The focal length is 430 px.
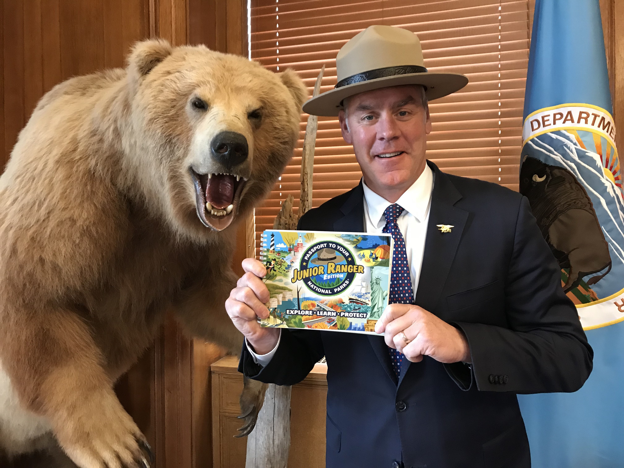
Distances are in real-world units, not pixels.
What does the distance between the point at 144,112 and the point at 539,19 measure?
151 cm

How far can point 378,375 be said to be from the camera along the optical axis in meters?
1.03

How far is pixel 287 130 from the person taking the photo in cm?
126

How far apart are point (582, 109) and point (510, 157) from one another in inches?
21.9

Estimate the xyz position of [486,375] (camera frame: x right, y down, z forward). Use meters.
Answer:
(0.35, 0.29, 0.87)

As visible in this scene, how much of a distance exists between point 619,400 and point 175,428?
5.88 feet

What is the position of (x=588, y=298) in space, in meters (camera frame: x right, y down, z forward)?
(0.96, 0.22, 1.49)

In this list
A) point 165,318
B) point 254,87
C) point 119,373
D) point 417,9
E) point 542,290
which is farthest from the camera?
point 417,9

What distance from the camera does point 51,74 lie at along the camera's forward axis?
4.98 ft

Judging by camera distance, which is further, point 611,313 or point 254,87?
point 611,313

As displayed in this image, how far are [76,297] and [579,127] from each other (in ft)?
5.72

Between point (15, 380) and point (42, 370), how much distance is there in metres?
0.08

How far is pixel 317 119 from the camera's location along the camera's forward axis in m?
1.71

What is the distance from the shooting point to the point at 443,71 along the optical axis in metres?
2.23

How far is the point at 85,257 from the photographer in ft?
3.70

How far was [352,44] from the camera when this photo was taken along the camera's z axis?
112 cm

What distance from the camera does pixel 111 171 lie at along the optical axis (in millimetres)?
1185

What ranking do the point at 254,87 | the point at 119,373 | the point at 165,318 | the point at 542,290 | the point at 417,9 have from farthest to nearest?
the point at 417,9, the point at 165,318, the point at 119,373, the point at 254,87, the point at 542,290

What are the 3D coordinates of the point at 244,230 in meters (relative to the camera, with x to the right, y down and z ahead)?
(-0.37, -0.02, 2.37)

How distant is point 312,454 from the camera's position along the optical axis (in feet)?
6.68

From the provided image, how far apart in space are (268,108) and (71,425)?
96 centimetres

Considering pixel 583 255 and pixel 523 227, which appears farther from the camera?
pixel 583 255

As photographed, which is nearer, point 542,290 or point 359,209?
point 542,290
